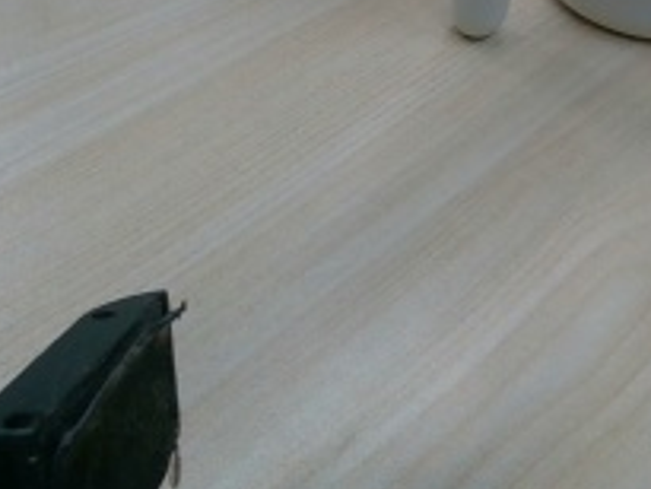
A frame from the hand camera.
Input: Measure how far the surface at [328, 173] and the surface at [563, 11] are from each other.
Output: 108 millimetres
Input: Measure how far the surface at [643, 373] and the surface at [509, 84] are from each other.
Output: 98 millimetres
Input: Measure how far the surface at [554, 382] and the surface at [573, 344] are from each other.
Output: 11 millimetres
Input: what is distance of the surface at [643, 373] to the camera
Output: 145 millimetres
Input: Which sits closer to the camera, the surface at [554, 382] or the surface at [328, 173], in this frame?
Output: the surface at [554, 382]
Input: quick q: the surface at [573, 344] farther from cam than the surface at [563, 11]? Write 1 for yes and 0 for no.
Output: 0
